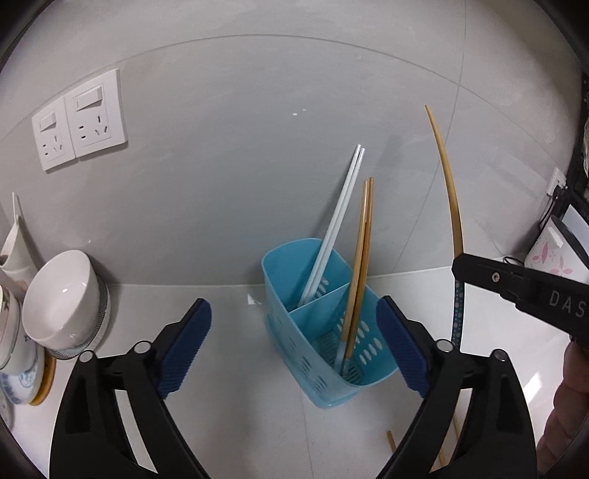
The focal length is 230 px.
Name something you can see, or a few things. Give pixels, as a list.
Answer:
- blue two-compartment utensil holder (324, 332)

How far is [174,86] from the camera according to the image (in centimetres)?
15.5

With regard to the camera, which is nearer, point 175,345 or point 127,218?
point 175,345

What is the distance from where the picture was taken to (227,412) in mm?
206

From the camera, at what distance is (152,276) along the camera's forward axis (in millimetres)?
316

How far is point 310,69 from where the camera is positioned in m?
0.165

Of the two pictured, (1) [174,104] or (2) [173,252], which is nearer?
(1) [174,104]

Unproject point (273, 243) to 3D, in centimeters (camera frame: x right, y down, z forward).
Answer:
(-2.5, 0.0, 30.3)

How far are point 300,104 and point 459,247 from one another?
18.6 cm

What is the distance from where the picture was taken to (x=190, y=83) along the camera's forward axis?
0.514ft

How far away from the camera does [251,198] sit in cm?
25.2

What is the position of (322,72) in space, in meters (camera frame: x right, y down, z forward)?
(0.029, -0.162, 0.168)

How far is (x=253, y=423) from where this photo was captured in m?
0.199

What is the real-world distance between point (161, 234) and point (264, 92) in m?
0.218

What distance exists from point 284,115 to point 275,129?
1.7 centimetres

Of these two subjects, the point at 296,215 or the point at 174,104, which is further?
the point at 296,215

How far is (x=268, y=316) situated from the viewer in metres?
0.287

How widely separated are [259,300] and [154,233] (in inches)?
7.26
